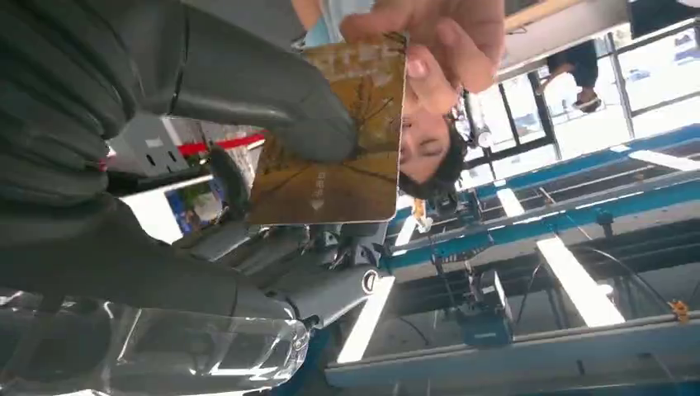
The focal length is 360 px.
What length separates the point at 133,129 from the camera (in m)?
1.278

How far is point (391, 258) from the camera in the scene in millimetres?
5056
